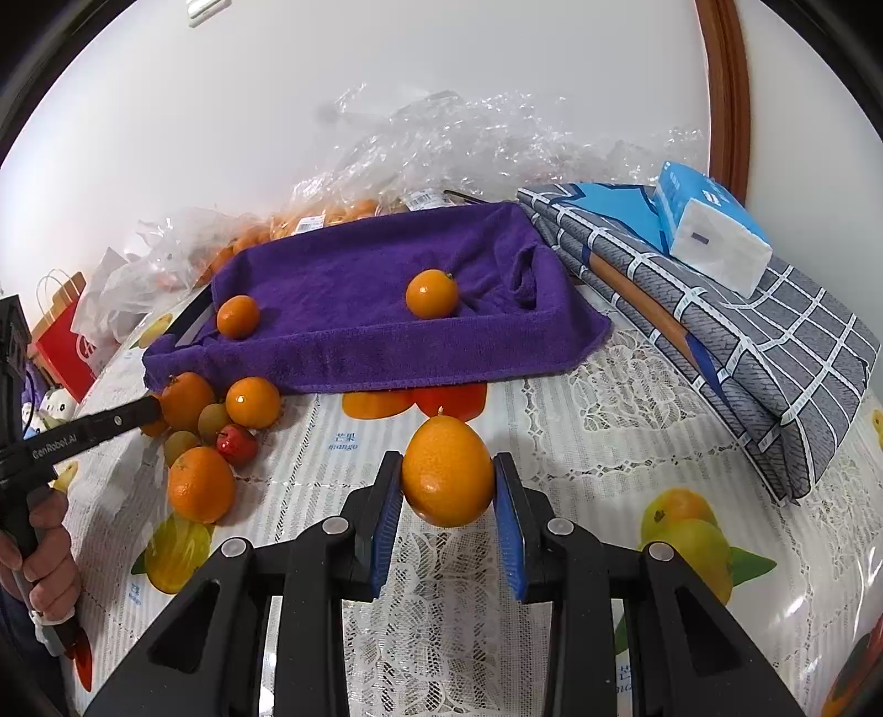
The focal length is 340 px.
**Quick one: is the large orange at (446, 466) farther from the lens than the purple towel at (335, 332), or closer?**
Closer.

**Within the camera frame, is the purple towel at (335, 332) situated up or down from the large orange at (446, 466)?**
Up.

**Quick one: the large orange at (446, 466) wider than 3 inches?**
No.

